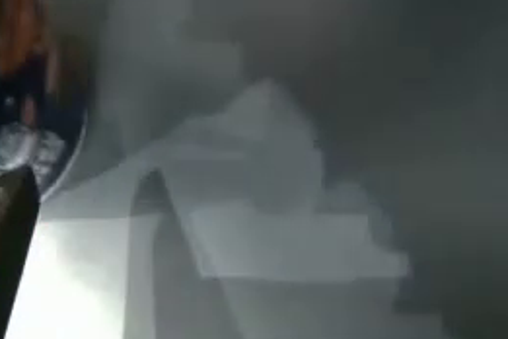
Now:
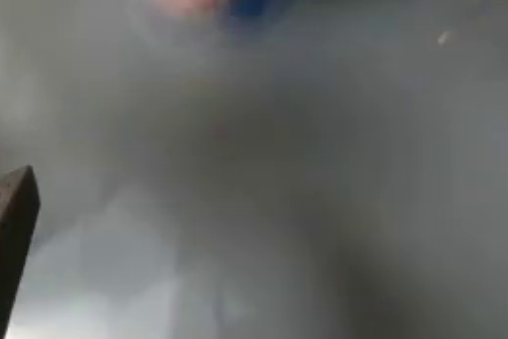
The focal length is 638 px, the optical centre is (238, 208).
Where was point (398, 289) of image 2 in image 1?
out of view
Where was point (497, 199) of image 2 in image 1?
out of view
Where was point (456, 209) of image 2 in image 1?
out of view
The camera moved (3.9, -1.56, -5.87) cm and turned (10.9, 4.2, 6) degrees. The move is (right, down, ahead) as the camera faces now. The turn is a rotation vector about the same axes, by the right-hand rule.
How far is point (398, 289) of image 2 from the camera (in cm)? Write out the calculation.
Match in image 1: out of view, so can't triangulate
Depth by eye ≈ 27.4 cm
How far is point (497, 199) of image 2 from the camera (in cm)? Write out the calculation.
Match in image 1: out of view, so can't triangulate
Depth by eye ≈ 29.1 cm
